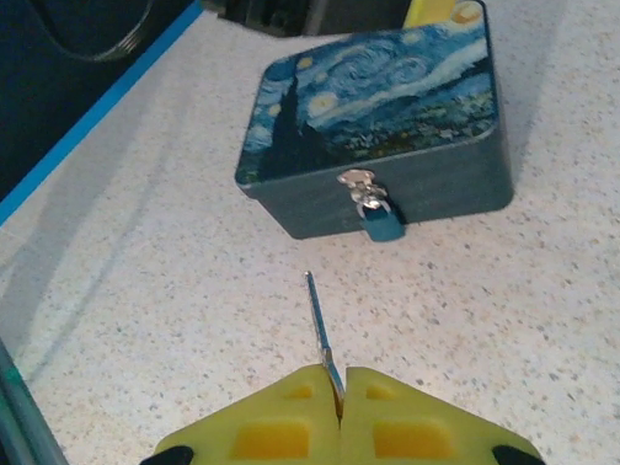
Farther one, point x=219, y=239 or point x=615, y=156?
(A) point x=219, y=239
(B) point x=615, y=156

A

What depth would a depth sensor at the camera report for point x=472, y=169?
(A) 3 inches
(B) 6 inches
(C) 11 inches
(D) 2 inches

C

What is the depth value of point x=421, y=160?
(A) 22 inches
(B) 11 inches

B

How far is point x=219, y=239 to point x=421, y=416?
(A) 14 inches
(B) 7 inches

A

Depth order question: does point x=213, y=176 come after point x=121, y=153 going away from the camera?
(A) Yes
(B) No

B

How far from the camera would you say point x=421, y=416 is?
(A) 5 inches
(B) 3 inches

B

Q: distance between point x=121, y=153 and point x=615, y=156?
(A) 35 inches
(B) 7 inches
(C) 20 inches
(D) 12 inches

C

